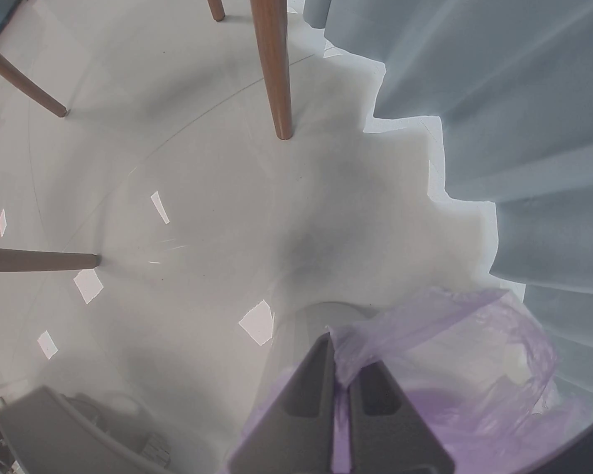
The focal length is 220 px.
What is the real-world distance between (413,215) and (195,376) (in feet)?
1.545

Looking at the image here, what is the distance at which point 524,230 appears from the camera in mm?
235

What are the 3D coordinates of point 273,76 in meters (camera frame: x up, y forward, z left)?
(0.159, 0.183, 0.029)

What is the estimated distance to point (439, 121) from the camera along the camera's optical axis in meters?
0.334

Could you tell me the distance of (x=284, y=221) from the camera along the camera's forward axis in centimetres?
33.3

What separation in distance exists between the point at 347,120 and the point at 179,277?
1.261 feet

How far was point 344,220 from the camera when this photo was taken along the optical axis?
334mm

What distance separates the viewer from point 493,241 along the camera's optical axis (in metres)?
0.331

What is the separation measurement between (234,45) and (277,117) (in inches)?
9.66

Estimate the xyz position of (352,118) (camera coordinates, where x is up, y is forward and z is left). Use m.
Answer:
(0.210, 0.336, -0.093)

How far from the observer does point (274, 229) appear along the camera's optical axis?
33.3 cm

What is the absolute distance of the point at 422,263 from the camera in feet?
1.097

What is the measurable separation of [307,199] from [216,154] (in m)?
0.167

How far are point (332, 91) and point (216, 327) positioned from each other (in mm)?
451

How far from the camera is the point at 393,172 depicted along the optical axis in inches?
13.20

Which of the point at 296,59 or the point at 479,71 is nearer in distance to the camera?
the point at 479,71

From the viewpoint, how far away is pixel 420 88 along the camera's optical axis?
8.74 inches

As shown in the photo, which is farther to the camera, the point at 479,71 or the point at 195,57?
the point at 195,57

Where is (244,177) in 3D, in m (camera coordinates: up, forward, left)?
(0.092, 0.333, 0.083)

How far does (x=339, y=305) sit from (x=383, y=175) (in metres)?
0.230
